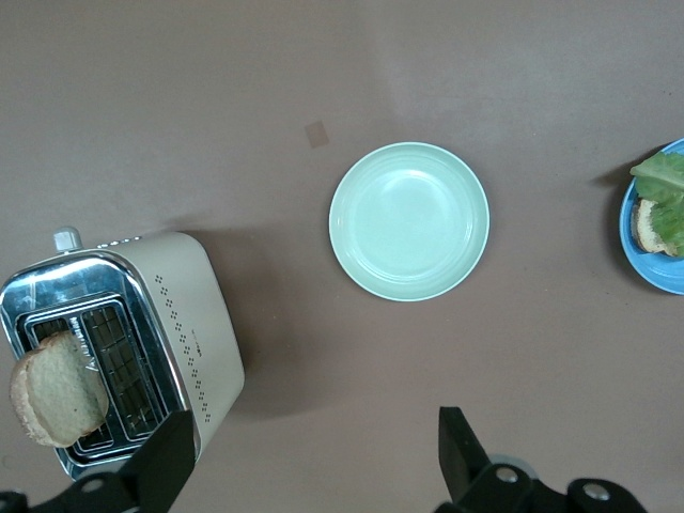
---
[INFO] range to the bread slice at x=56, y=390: 38cm
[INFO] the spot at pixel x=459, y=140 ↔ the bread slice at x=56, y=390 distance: 51cm
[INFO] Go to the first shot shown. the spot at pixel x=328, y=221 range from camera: 55cm
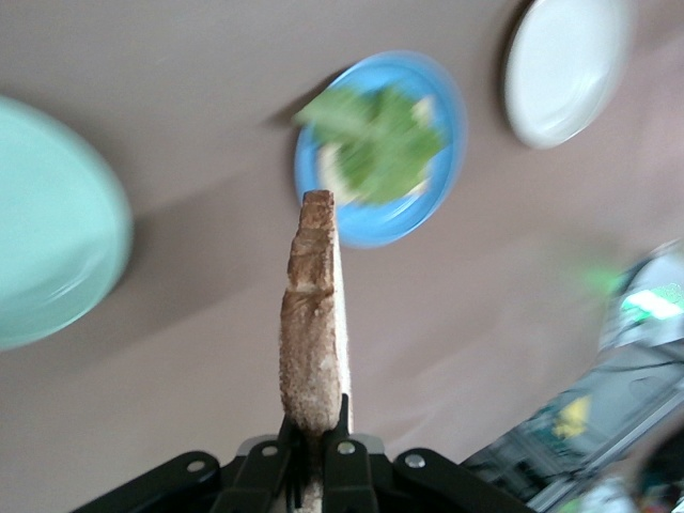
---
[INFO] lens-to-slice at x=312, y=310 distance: 13cm
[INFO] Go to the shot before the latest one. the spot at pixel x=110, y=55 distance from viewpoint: 52cm
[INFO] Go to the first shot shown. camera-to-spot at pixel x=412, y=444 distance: 60cm
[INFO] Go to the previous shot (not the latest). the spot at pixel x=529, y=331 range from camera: 56cm
